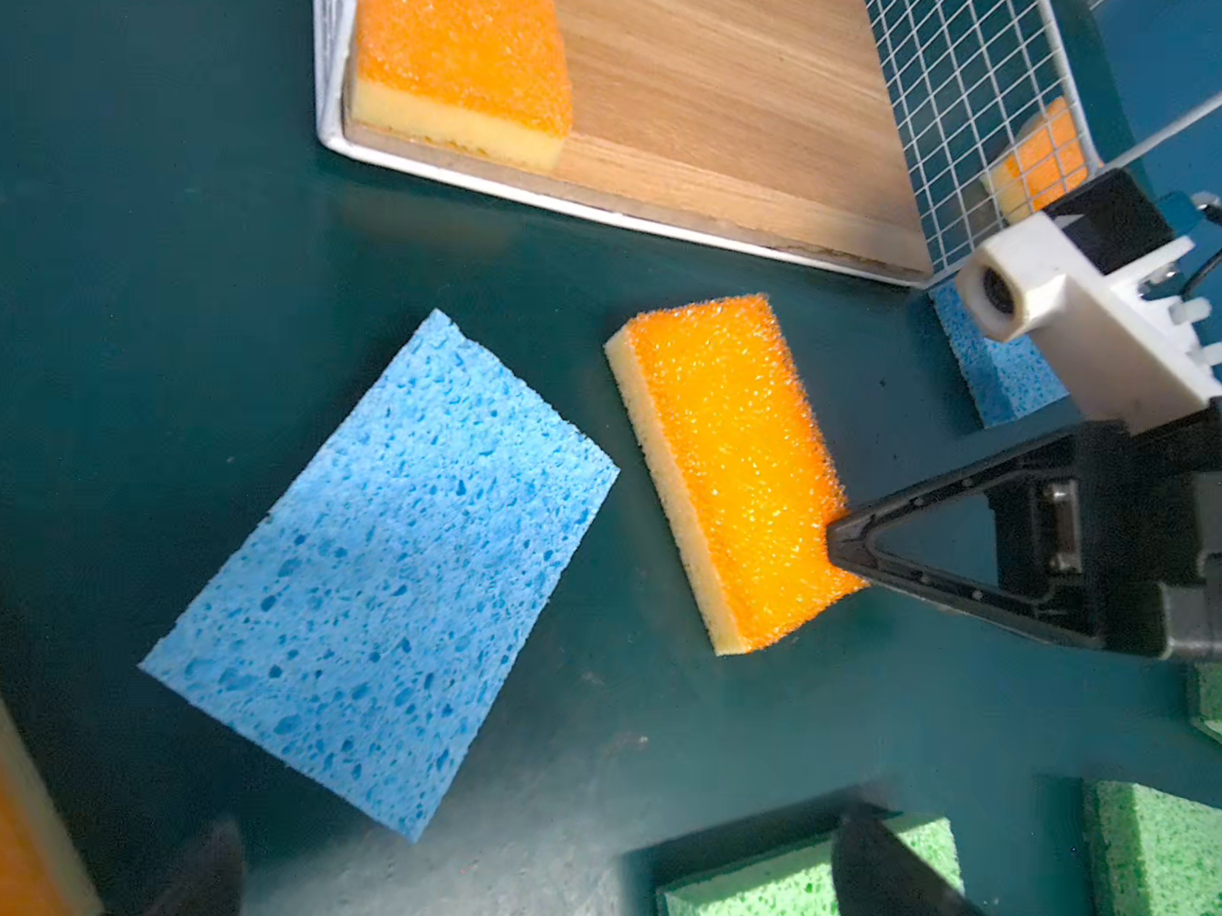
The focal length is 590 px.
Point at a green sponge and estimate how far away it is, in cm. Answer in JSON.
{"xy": [1183, 869], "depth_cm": 26.7}
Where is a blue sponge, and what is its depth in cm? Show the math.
Position in the image: (348, 642)
Opposite edges: (275, 755), (556, 415)
Size in pixels = √((556 − 275)² + (755 − 415)²) = 441 px
Actual size ≈ 11.6 cm
Depth = focal length × actual size / size in pixels = 590 × 11.6 / 441 = 15.5 cm
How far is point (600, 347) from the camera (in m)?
0.220
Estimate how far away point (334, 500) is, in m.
0.155
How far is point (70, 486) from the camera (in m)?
0.145
